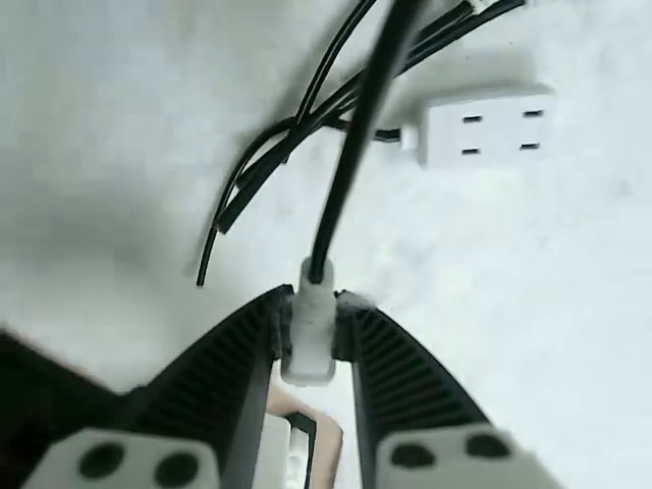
Which is further off, the small white two-prong plug at column 310, row 341 or the white rectangular outlet socket at column 479, row 127?
Answer: The white rectangular outlet socket
Does the white worktop at column 102, row 123 appear closer to the camera than the spot at column 345, row 440 in this picture?
Answer: Yes
the spot at column 485, row 136 further from lens than the spot at column 115, row 445
Answer: Yes
Please compute the straight-line distance between the white rectangular outlet socket at column 479, row 127 and the white worktop at column 102, row 123. In cm, please. No need to be exact. Say it as you would aloud.
Answer: Fifteen centimetres
Let me know the depth of the spot at column 252, row 193. In cm, please. No need to be exact. Say it as you would aloud.
Answer: Nineteen centimetres
